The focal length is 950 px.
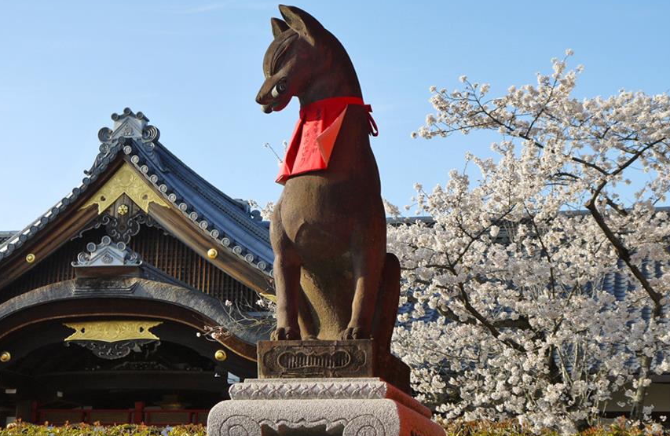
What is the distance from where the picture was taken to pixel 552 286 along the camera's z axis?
10736 mm

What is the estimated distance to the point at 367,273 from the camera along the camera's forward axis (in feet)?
16.1

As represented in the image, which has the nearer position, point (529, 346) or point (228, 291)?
point (529, 346)

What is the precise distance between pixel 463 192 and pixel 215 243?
3.06m

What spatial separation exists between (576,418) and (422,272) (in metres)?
2.27

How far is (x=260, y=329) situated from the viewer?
11.1 meters

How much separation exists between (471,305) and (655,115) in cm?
286

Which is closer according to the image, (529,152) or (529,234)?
(529,152)

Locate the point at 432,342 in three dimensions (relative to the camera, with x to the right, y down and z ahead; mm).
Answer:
(1159, 1477, 11302)

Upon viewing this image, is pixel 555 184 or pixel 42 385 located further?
pixel 42 385

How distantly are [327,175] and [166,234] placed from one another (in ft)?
24.8

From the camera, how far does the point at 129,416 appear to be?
13323mm

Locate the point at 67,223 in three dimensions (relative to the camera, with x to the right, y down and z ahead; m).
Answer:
(-3.41, 0.07, 12.12)

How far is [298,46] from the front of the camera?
525cm

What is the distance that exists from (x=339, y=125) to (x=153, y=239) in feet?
25.1

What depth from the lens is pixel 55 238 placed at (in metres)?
12.1

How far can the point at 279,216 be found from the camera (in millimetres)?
5134

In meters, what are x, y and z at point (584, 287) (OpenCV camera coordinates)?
(3.52, 0.97, 13.38)

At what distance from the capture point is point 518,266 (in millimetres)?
10864

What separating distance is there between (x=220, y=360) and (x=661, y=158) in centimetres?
547

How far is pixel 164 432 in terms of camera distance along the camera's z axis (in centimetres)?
893
